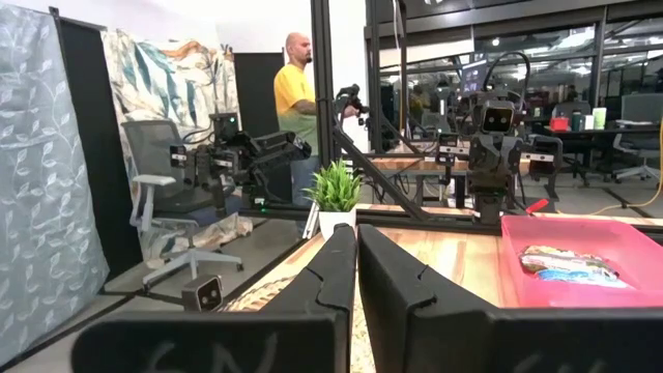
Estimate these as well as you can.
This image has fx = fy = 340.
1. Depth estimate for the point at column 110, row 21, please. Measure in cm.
Looks like 226.0 cm.
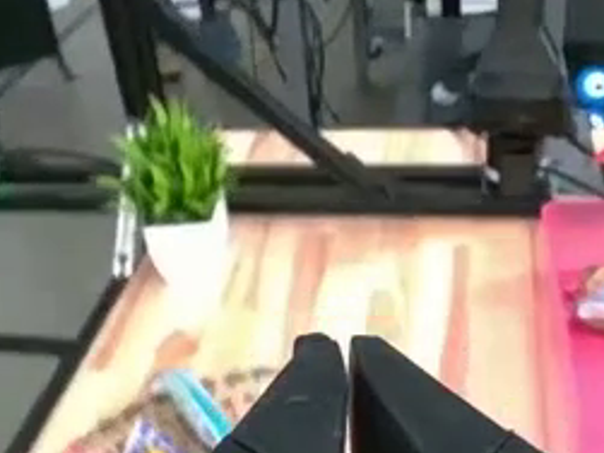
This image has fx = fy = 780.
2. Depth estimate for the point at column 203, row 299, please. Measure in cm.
Looks like 70.8 cm.
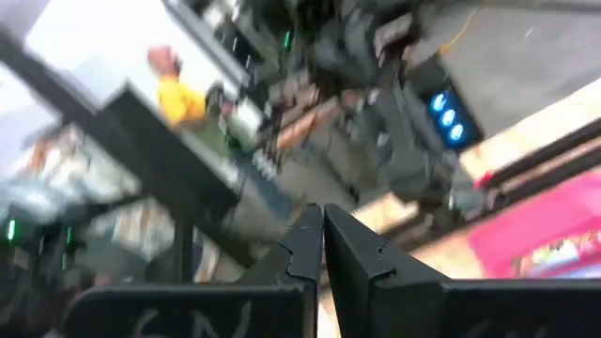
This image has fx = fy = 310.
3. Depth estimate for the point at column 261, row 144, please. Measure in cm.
Looks like 176.6 cm.
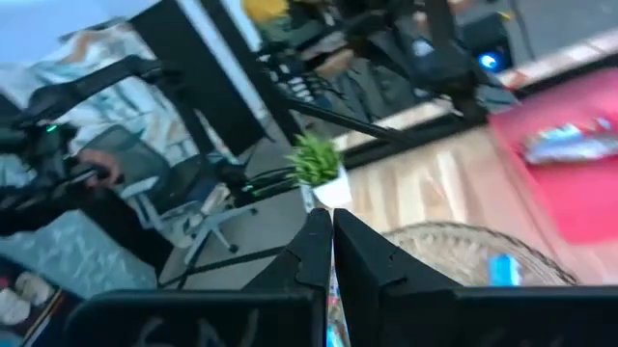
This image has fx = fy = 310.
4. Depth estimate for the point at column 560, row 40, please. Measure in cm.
Looks like 224.9 cm.
